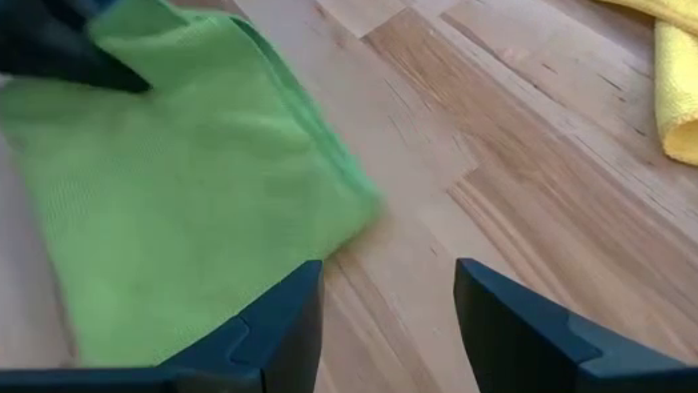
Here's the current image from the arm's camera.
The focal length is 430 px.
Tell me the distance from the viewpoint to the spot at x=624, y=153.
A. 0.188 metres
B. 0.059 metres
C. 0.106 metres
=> A
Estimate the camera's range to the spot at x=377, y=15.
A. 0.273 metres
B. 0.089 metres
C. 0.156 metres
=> A
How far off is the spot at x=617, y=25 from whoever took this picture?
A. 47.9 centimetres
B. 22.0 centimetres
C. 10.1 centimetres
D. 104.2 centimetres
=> B
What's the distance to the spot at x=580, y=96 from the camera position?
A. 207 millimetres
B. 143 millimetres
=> A
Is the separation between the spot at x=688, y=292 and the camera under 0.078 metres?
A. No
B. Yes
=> A
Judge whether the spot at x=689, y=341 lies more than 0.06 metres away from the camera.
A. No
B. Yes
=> B
